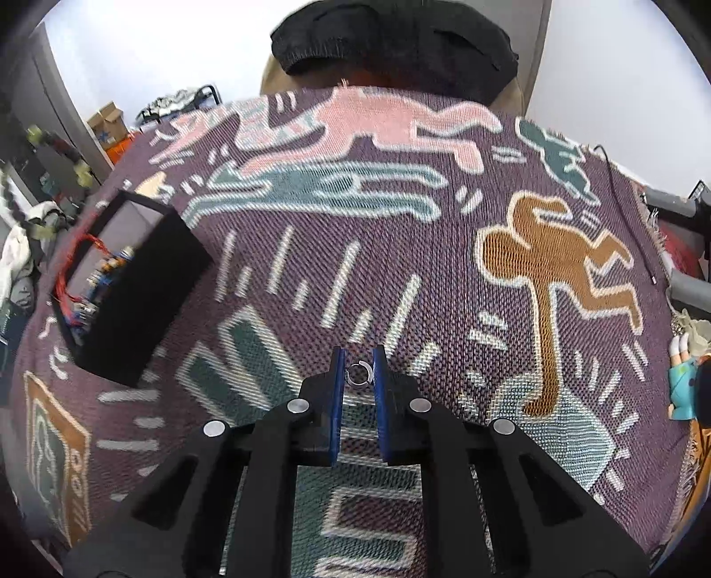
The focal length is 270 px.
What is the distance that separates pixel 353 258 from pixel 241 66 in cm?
173.1

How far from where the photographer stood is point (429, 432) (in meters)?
0.066

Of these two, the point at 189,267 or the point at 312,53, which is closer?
the point at 189,267

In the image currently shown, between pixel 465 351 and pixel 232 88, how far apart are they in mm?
1896

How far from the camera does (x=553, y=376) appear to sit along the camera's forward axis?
0.421 ft

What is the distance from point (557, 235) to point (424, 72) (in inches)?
14.95

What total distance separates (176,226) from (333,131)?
193mm

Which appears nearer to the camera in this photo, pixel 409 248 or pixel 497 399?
pixel 497 399

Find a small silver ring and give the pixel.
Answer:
(359, 372)

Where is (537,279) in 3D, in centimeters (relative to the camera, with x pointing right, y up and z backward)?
(12.7, 0.4, -16.2)

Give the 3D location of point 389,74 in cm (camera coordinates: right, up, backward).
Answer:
(6.0, 38.6, -38.9)

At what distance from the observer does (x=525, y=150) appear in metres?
0.232

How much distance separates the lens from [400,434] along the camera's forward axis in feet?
0.230

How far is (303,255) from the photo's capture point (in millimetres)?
181

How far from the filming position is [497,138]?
241 mm

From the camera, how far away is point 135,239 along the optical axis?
0.623 feet

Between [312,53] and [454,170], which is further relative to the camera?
[312,53]

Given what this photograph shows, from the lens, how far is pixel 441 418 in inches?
2.80
